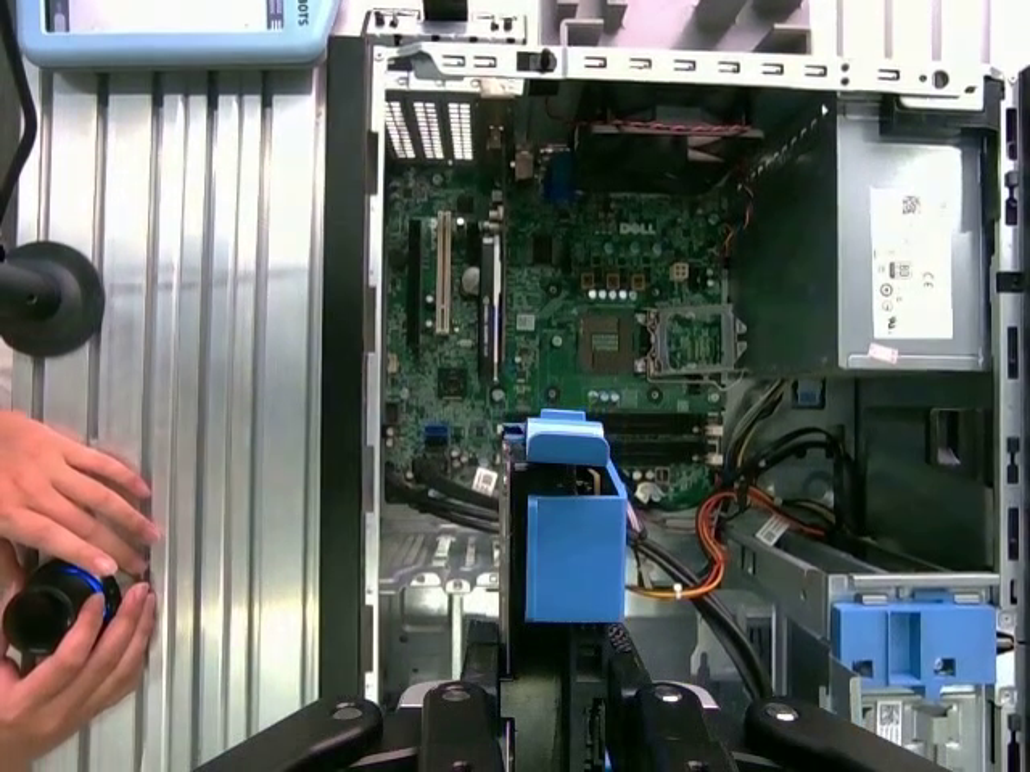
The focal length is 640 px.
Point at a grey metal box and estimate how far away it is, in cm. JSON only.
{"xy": [860, 258], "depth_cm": 32.6}
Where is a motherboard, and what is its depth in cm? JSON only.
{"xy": [541, 296], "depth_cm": 45.9}
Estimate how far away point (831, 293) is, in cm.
33.3
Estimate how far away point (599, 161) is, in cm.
36.2
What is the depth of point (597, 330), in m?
0.458
